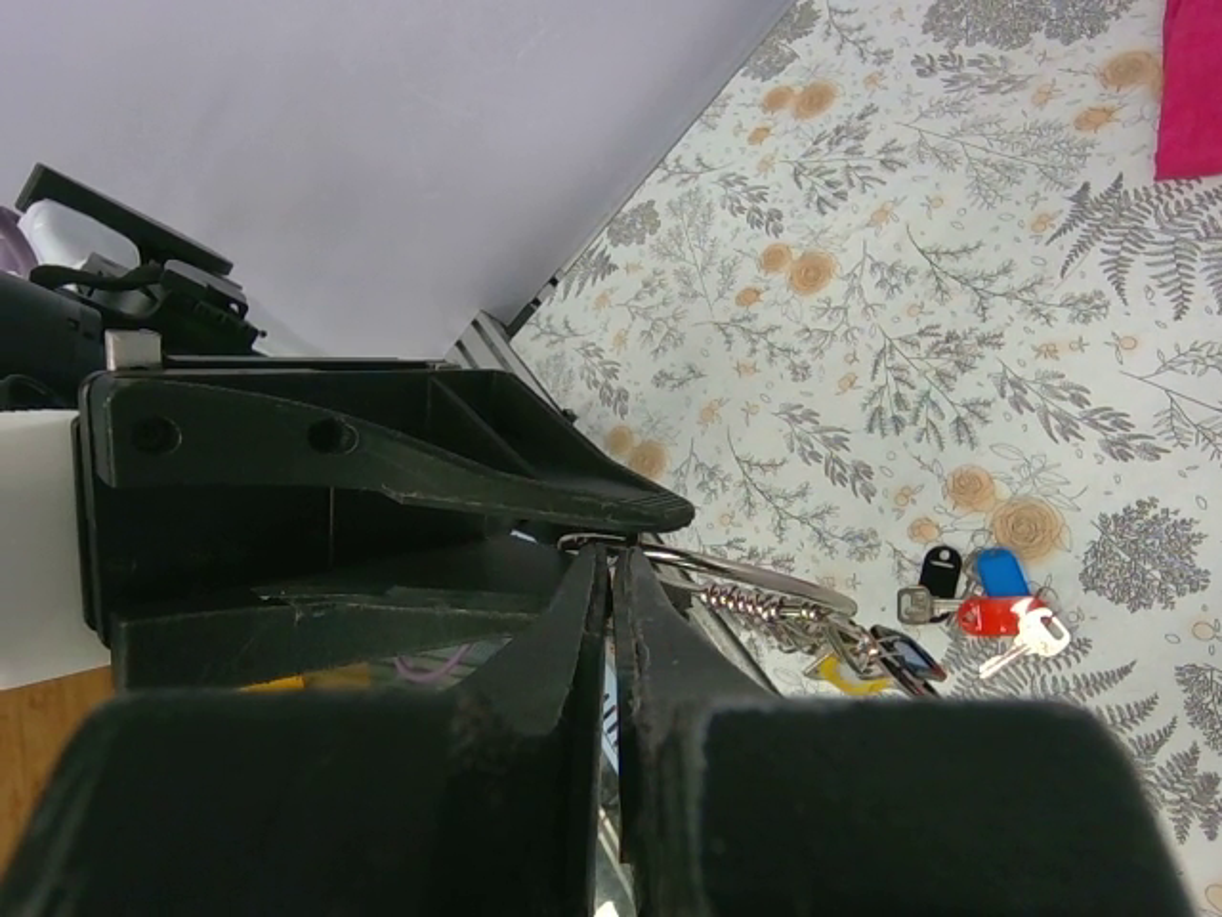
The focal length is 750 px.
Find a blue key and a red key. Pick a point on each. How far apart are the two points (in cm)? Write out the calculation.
Blue key: at (999, 572), depth ≈ 43.7 cm
Red key: at (982, 616), depth ≈ 43.4 cm
Gap in the image plane ≈ 2.8 cm
Depth gap = 43.7 - 43.4 = 0.3 cm
Total distance = √(gap in the image plane² + depth gap²) = √(2.8² + 0.3²) = 2.8 cm
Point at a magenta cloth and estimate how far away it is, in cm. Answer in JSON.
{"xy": [1190, 125], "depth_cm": 44.8}
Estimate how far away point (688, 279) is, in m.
0.674
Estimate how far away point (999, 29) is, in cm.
56.9
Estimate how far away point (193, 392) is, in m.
0.147
